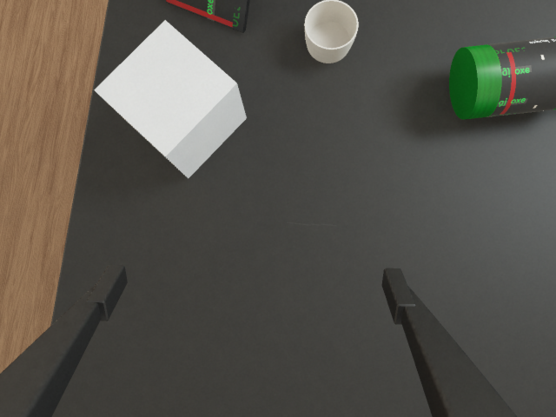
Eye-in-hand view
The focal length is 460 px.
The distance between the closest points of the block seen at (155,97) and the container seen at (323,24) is 2.6 in.
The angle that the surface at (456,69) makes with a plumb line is 0 degrees.
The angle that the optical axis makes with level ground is 81 degrees.
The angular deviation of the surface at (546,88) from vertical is 49 degrees.
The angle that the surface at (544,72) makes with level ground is 18 degrees.
